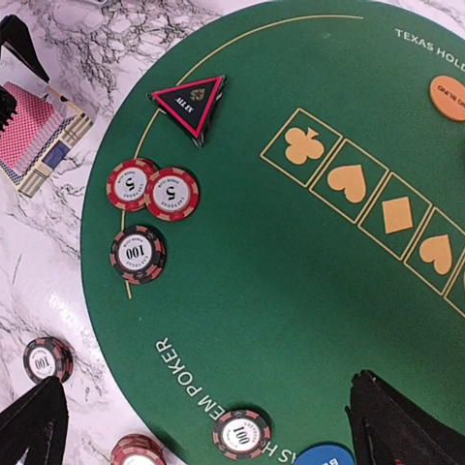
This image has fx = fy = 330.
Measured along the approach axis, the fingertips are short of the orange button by 7.9 inches.
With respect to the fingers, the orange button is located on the right.
